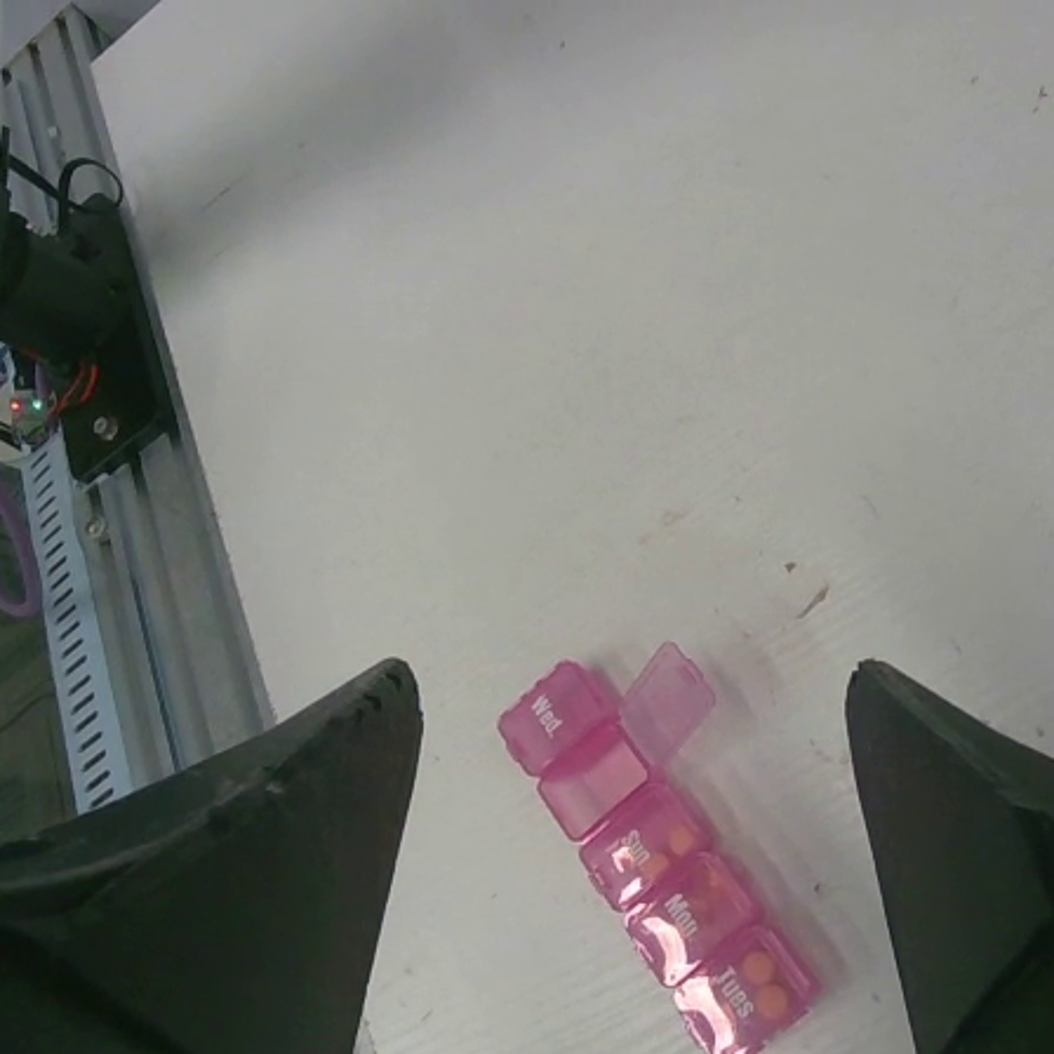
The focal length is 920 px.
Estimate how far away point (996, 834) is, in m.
0.090
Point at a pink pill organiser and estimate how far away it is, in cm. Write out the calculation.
Location: (596, 746)
Edge pixels: (573, 661), (800, 1018)
Span in the image = sqrt((800 - 573)**2 + (1018 - 661)**2) = 423 px
Physical span ~ 14.0 cm
Depth = focal length * physical span / span in the image = 920 * 14.0 / 423 = 30.4 cm
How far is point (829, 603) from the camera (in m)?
0.328
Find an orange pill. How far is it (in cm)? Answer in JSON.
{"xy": [758, 965], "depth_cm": 28.4}
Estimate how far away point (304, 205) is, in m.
0.503
